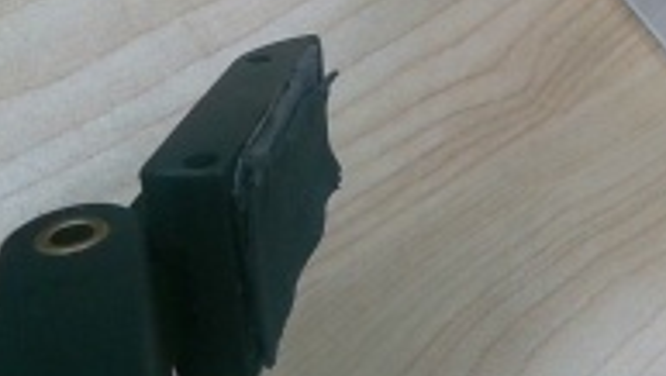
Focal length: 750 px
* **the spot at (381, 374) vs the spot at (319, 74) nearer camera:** spot at (319, 74)
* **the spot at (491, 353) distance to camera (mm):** 156
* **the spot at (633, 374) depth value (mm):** 155
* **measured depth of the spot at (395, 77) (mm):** 173
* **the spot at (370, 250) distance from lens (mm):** 161
